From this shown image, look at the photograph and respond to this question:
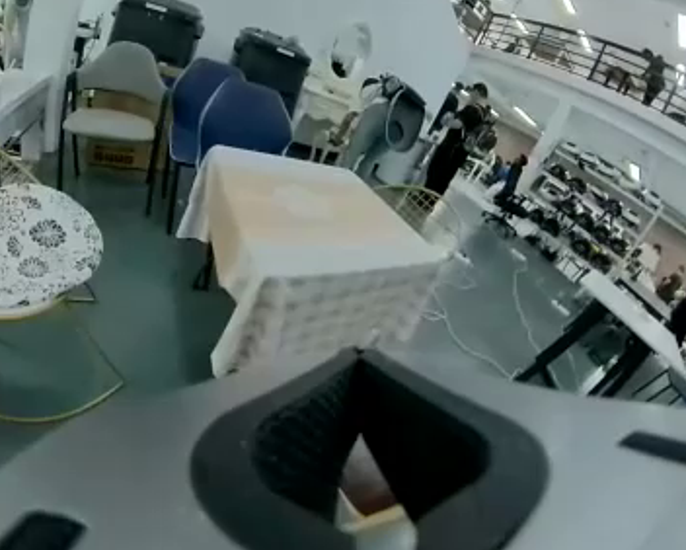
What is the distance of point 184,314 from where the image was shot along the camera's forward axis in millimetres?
1115

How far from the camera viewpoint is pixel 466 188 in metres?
5.013

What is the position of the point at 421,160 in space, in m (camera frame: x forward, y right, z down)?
(3.337, 0.979, -1.386)

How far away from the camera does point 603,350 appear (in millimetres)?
2280

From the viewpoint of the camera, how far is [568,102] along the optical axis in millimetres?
3269

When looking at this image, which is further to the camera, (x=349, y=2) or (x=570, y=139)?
(x=570, y=139)

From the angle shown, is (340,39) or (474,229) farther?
(474,229)

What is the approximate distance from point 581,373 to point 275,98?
9.409ft

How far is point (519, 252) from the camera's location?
371.8 cm

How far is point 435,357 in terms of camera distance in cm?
154.4

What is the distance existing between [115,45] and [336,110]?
1970 mm

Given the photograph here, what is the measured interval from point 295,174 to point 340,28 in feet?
7.697

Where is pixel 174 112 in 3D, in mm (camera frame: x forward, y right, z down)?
(1242, -888, -794)

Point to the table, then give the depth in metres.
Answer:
[304, 254], 0.652 metres

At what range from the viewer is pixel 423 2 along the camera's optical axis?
2271mm

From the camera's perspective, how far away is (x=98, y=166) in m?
1.434

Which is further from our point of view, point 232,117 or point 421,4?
point 421,4

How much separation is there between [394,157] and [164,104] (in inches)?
109.82
